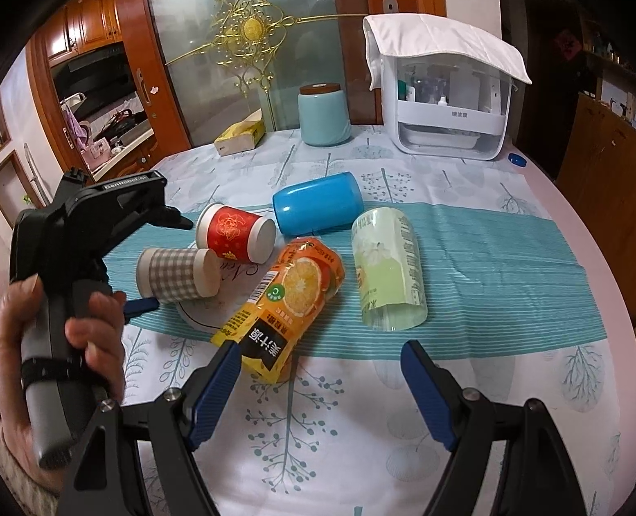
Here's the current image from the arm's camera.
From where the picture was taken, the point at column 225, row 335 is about 0.171 metres away.
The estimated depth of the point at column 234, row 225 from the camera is 0.265 metres.
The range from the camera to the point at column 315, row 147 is 0.521 metres.
